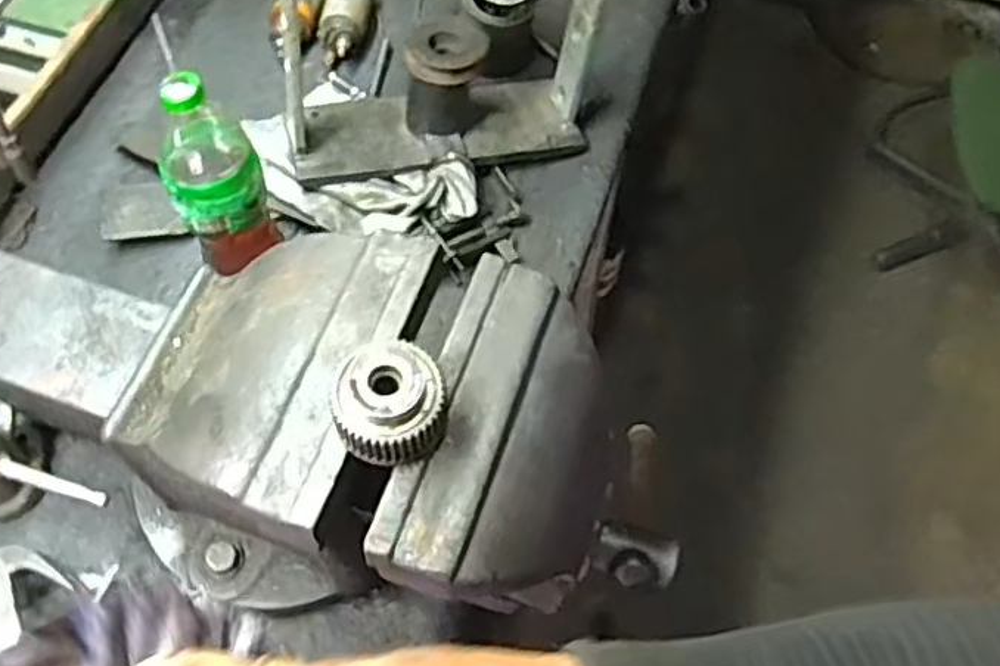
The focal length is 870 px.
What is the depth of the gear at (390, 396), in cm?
46.9
